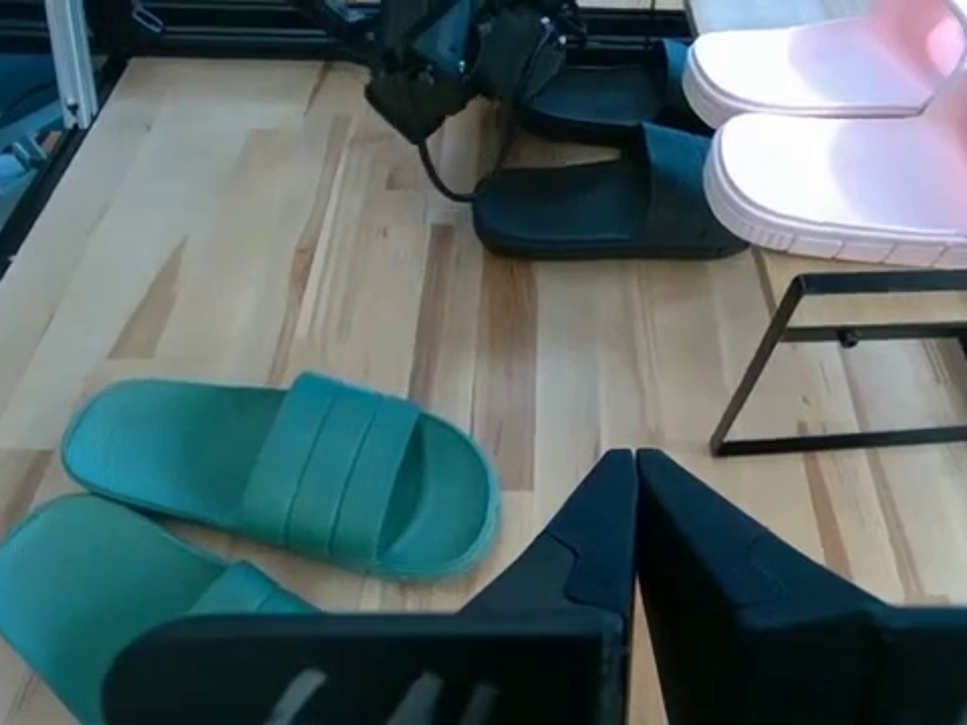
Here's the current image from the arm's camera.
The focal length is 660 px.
- Picture-wise, does getting the sage green slide @ (313,466) to the black slide @ (621,208) require moving it down or up?
- Up
- Which side of the image would the black slide @ (621,208) move toward on its way to the pink slide @ (855,67), the left or the right?
- Right
- Would a person carrying the pink slide @ (855,67) over to the sage green slide @ (313,466) have to move it toward the right or the left side of the photo?
- Left
- Relative to the pink slide @ (855,67), is the black slide @ (621,208) up or down in the image?
- Down
- Check this for me: is the sage green slide @ (313,466) narrower than 20 cm?
- Yes
